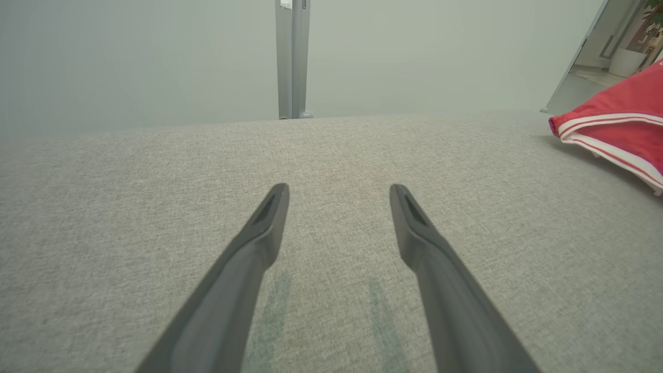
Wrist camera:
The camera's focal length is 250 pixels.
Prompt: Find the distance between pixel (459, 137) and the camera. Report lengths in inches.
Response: 11 inches

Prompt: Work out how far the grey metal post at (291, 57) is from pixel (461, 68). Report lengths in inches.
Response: 19 inches

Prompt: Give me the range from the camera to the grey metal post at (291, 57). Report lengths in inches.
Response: 21 inches

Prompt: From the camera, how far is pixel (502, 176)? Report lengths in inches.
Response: 9 inches

